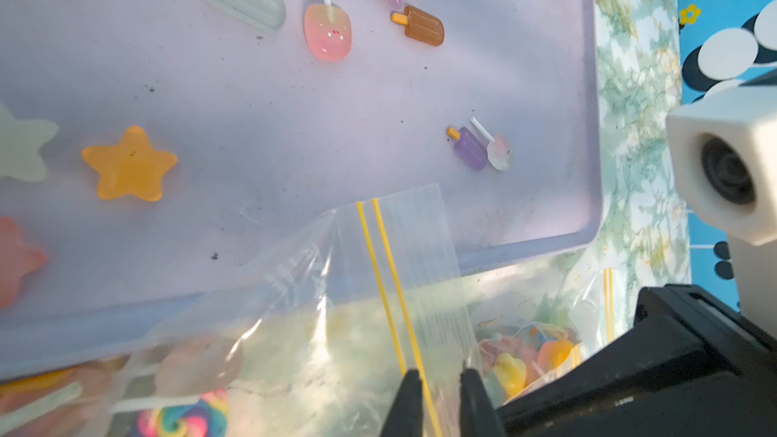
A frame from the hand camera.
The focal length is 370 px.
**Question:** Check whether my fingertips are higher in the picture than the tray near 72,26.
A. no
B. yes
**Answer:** A

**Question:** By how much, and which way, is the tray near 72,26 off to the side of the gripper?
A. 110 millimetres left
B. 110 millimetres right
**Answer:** A

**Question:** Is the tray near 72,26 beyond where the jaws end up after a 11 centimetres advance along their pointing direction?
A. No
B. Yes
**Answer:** A

